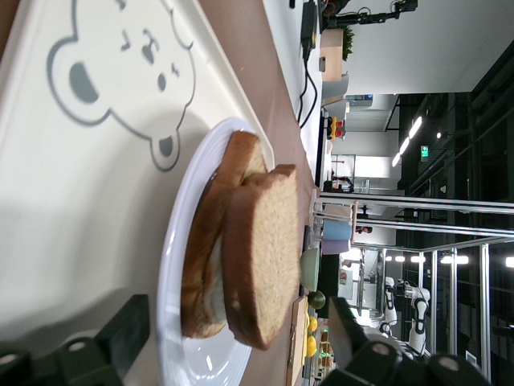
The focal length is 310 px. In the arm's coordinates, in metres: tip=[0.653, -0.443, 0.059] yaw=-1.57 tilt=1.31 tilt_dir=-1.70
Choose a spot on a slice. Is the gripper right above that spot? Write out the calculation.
Slice: at (259, 244)
Where the gripper would land: (137, 299)
Gap right in the picture ≈ 0.026 m
Gap up in the picture ≈ 0.030 m
Picture right, in the arm's axes = (cos(yaw), sin(yaw)) = (cos(-1.57), sin(-1.57)) = (0.001, -1.000)
Picture up, in the arm's axes = (-sin(yaw), cos(yaw)) = (1.000, 0.001)
Move = gap right · picture right + gap up · picture up = 0.026 · (0.001, -1.000) + 0.030 · (1.000, 0.001) = (0.030, -0.026) m
Target = tip + move = (0.653, -0.443) + (0.030, -0.026) = (0.683, -0.469) m
Length of the move = √(0.030² + (-0.026)²) = 0.040 m
Lined up (within 0.02 m)? 0.040 ≥ 0.02, so no
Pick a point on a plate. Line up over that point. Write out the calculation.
Plate: at (214, 361)
Where the gripper would land: (137, 299)
Gap right in the picture ≈ 0.052 m
Gap up in the picture ≈ -0.080 m
Picture right, in the arm's axes = (cos(yaw), sin(yaw)) = (cos(-1.57), sin(-1.57)) = (0.001, -1.000)
Picture up, in the arm's axes = (-sin(yaw), cos(yaw)) = (1.000, 0.001)
Move = gap right · picture right + gap up · picture up = 0.052 · (0.001, -1.000) + (-0.080) · (1.000, 0.001) = (-0.080, -0.052) m
Target = tip + move = (0.653, -0.443) + (-0.080, -0.052) = (0.573, -0.495) m
Length of the move = √((-0.080)² + (-0.052)²) = 0.095 m
Lined up before moving (within 0.02 m)? 0.095 ≥ 0.02, so no
